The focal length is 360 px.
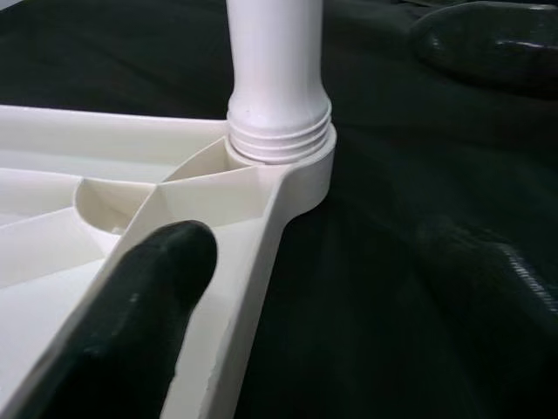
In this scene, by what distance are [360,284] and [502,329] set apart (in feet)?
0.386

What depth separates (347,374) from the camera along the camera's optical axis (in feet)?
0.486

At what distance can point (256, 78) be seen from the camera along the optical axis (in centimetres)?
17.6

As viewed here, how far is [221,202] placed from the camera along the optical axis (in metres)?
0.197

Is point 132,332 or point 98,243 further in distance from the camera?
point 98,243

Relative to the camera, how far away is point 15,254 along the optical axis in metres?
0.179

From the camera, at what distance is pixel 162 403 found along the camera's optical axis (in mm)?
70

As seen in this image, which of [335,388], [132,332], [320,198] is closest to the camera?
[132,332]

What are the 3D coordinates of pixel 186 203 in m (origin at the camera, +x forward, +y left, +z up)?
(0.194, 0.052, 0.003)

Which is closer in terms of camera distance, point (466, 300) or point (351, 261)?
point (466, 300)

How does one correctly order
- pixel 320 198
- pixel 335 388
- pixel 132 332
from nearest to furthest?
pixel 132 332 < pixel 335 388 < pixel 320 198

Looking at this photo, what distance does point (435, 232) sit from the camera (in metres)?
0.089

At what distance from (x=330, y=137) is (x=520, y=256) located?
146mm

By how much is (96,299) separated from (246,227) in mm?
141

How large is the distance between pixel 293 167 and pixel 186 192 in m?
0.059

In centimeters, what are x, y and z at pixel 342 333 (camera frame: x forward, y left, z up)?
(16.2, -2.8, -5.7)

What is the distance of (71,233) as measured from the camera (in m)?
0.180

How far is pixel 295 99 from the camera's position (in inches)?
7.15

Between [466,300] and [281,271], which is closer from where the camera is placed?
[466,300]

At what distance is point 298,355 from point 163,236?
10.0cm

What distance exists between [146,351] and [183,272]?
0.020 m

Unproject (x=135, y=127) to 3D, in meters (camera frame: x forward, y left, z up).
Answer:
(0.238, 0.098, 0.055)

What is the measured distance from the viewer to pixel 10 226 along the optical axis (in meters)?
0.174
